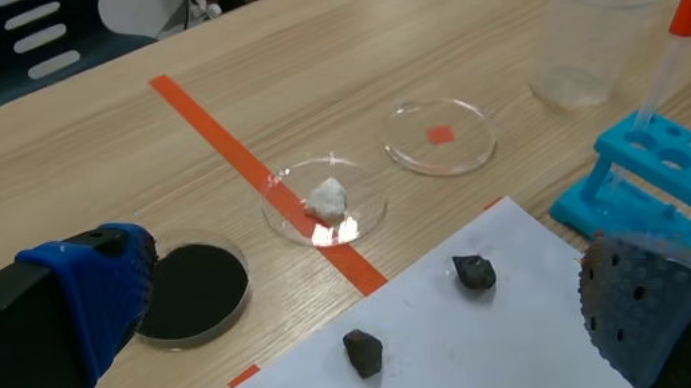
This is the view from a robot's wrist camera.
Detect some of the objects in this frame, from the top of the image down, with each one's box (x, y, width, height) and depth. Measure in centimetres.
1. clear petri dish: [383, 99, 114, 76], 43.2 cm
2. clear petri dish: [262, 154, 124, 94], 38.6 cm
3. white rock: [305, 178, 42, 44], 37.5 cm
4. petri dish with black powder: [137, 235, 112, 114], 34.6 cm
5. dark rock: [453, 256, 44, 34], 32.5 cm
6. dark rock: [343, 329, 40, 50], 29.5 cm

